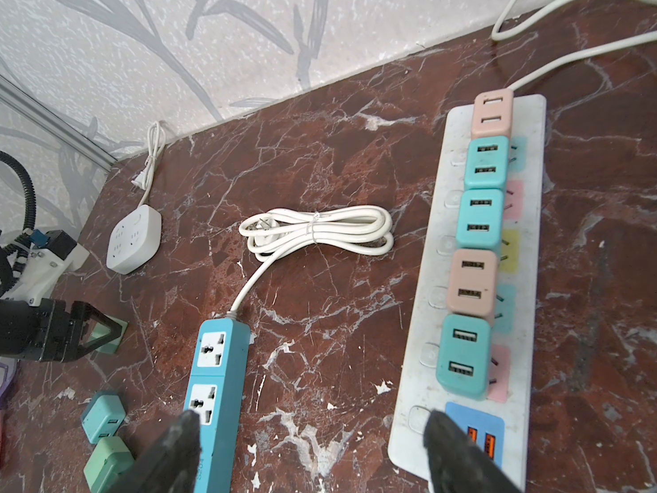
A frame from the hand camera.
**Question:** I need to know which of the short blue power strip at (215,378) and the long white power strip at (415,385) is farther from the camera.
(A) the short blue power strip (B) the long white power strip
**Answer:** (A)

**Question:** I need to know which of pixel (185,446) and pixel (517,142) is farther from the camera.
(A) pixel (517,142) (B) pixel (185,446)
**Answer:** (A)

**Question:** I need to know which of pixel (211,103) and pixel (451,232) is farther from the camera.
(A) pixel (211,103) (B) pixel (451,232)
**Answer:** (A)

